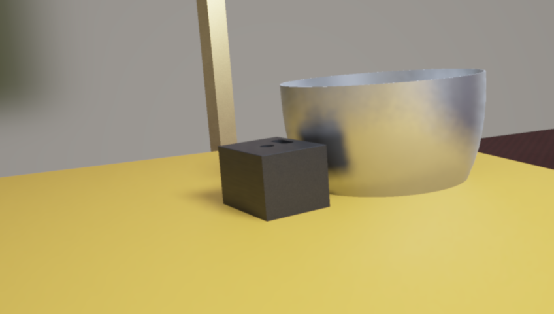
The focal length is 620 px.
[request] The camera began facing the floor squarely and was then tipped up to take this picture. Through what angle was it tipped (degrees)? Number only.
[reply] 80
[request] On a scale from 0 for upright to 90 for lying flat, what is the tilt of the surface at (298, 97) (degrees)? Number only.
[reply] 0
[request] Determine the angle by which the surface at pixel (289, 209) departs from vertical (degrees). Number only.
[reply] 0
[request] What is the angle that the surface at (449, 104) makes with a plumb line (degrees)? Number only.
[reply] 2
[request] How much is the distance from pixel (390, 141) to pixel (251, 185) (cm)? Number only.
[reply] 14.6
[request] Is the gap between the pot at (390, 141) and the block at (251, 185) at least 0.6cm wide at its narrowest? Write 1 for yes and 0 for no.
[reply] 1
